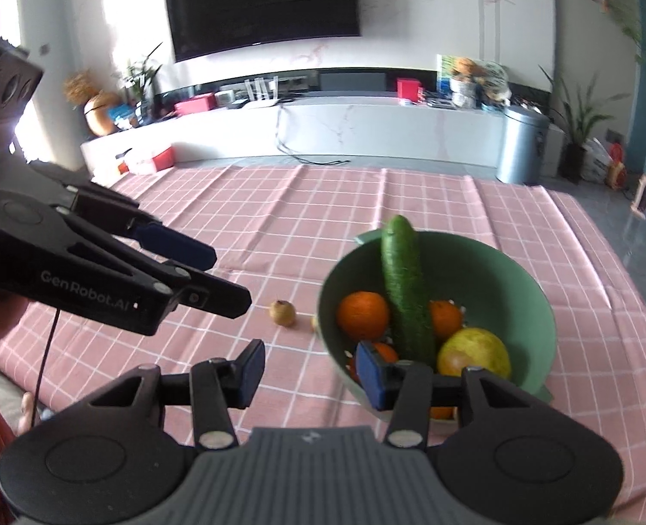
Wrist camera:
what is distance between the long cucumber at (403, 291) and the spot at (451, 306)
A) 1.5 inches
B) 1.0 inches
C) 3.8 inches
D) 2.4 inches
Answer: D) 2.4 inches
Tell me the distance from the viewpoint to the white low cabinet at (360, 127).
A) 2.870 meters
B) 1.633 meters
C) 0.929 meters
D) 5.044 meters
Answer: B) 1.633 meters
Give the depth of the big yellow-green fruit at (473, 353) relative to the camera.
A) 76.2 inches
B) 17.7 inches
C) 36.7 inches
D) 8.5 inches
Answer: D) 8.5 inches
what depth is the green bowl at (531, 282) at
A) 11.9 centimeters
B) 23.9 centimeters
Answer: B) 23.9 centimeters
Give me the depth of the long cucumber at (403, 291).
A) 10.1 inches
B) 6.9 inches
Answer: A) 10.1 inches
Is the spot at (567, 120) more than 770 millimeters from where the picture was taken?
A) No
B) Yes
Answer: B) Yes
